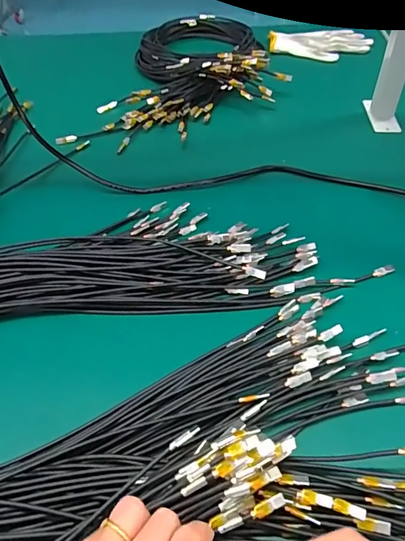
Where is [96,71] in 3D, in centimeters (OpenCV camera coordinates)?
(-22.0, -41.0, 89.2)

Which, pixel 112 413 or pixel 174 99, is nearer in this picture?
pixel 112 413

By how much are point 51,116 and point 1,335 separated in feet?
1.891

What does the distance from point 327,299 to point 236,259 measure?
101mm

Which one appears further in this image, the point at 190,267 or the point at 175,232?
the point at 175,232

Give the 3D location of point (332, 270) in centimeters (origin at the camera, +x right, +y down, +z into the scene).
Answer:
(13.8, 0.0, 45.8)

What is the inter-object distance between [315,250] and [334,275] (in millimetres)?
37

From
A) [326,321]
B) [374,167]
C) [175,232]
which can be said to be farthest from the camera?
[374,167]

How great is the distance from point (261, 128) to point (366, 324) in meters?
0.389

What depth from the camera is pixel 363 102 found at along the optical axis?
704 mm

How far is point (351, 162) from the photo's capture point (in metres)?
0.619

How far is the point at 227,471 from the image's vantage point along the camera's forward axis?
27.4 cm

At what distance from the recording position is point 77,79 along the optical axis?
88.0 cm

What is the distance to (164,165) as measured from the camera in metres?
0.615

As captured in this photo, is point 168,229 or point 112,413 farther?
point 168,229

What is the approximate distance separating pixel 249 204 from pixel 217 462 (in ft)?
1.143

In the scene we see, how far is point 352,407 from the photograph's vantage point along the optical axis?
35.9cm

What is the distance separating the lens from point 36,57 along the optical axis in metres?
0.817

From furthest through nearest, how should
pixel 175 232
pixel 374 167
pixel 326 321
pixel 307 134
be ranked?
pixel 307 134
pixel 374 167
pixel 175 232
pixel 326 321

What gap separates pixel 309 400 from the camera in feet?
1.173

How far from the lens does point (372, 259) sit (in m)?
0.468

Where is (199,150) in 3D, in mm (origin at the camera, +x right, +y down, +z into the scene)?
(-4, -177, 640)

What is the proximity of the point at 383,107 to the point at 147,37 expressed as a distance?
515 mm
